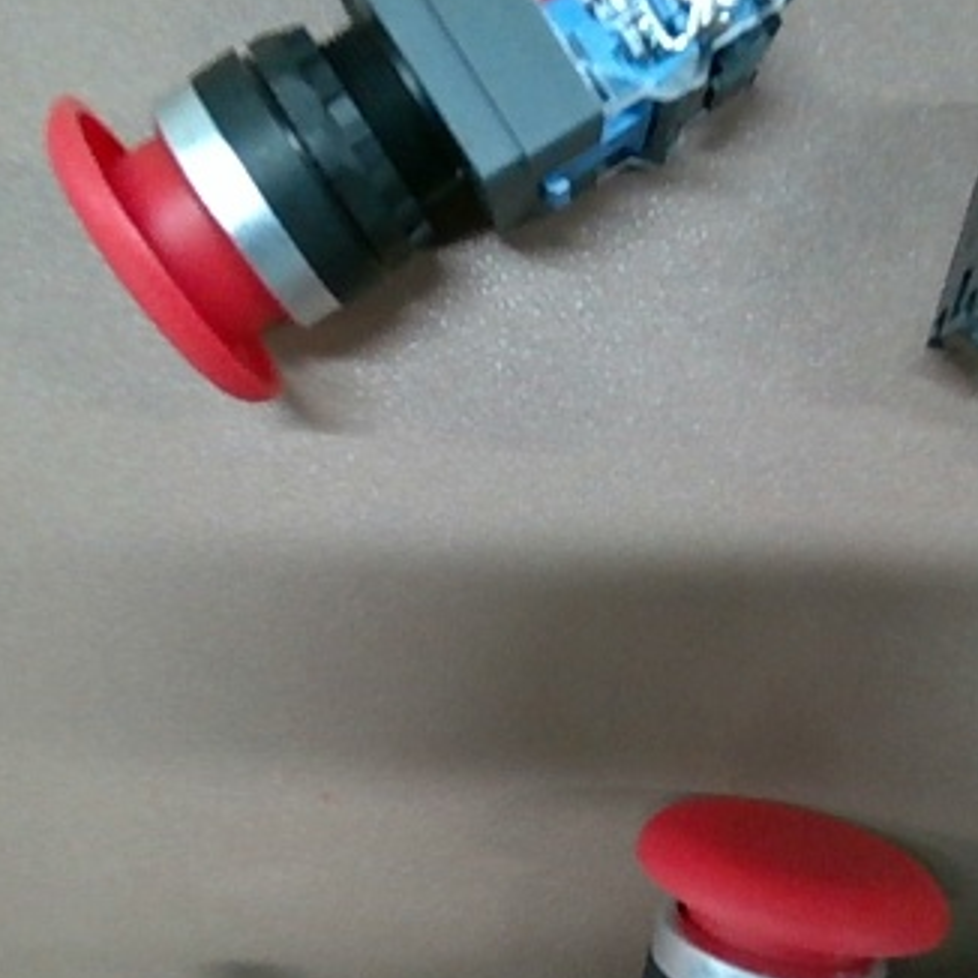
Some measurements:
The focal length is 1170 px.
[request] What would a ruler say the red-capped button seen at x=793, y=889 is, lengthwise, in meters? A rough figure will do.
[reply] 0.04 meters
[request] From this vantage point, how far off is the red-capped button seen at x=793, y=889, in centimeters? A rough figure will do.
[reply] 14 centimeters
